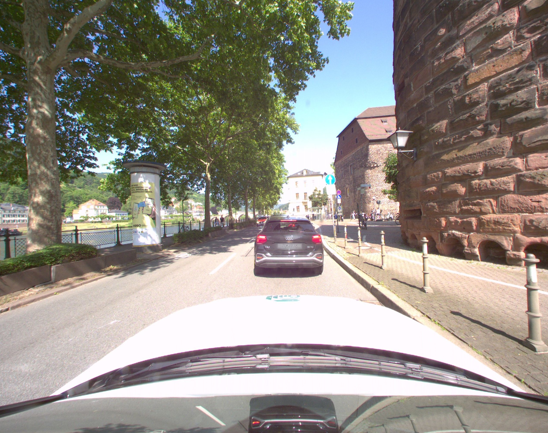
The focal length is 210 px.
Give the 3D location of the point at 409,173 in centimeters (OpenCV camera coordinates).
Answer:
(451, -140, 687)

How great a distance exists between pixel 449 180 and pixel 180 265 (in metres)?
8.38

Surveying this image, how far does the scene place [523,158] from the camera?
165 inches

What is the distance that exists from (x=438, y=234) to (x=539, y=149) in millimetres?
2626

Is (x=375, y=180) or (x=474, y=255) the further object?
(x=375, y=180)

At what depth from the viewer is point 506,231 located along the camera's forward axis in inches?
175

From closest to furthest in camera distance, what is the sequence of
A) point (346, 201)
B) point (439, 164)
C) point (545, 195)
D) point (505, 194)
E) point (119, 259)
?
point (545, 195) < point (505, 194) < point (439, 164) < point (119, 259) < point (346, 201)

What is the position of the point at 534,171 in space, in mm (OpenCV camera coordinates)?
(5263, -906, 4093)

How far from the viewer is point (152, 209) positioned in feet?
34.0

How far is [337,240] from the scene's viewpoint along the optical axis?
400 inches

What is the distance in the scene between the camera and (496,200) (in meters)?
4.59

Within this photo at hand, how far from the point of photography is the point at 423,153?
6.10m

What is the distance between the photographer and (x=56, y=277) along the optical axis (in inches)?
219

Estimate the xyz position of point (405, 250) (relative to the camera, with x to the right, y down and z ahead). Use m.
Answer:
(4.35, 1.09, 6.81)

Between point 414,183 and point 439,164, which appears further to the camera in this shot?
point 414,183

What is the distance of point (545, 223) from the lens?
397 cm

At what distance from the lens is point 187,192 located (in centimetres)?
2316

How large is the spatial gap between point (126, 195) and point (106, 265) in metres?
12.1

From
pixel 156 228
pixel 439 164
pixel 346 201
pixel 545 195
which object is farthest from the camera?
pixel 346 201

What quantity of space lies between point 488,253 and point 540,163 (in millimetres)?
2188

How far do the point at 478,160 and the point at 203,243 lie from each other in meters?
13.5

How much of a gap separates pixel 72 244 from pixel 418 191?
415 inches

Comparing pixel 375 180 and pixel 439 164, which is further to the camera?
pixel 375 180
